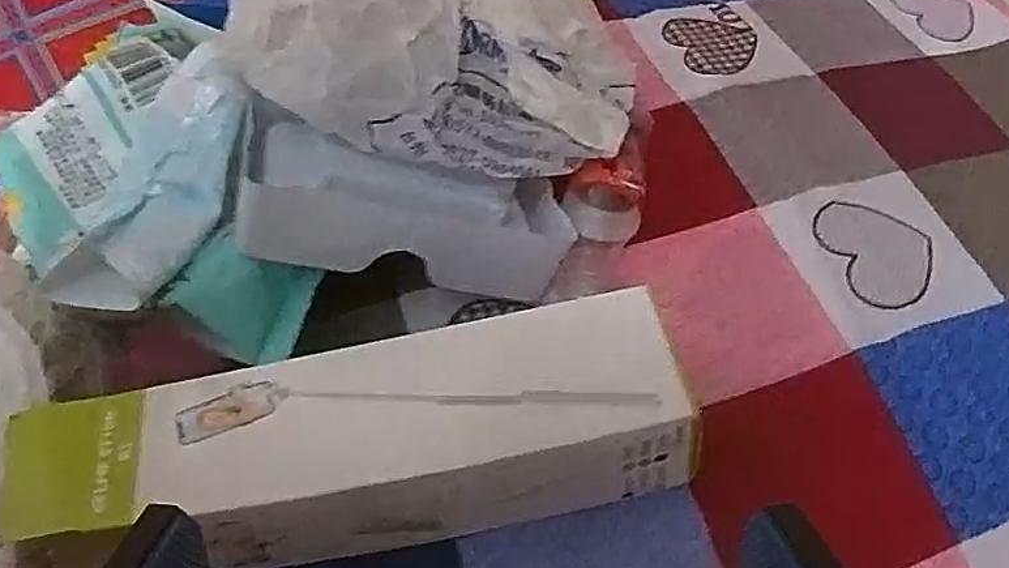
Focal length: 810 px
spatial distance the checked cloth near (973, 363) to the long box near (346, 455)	21.7 cm
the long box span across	6.2 cm
